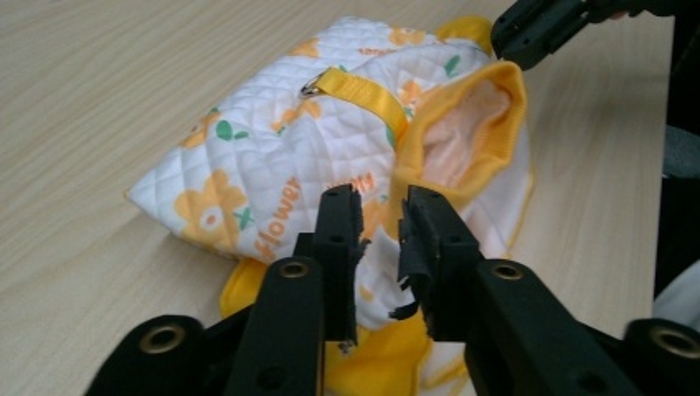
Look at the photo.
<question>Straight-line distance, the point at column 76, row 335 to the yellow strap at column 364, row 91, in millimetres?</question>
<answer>162</answer>
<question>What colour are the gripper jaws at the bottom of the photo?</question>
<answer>Black</answer>
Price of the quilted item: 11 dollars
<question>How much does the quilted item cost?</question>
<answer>11 dollars</answer>
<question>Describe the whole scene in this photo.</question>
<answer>A quilted white garment or cloth item with a floral print and yellow trim lies on a light wood-grain table. Black gripper jaws reach in from the bottom of the view, and another black gripper or tool is at the upper right.</answer>
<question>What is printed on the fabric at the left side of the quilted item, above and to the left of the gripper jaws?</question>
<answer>A flower</answer>
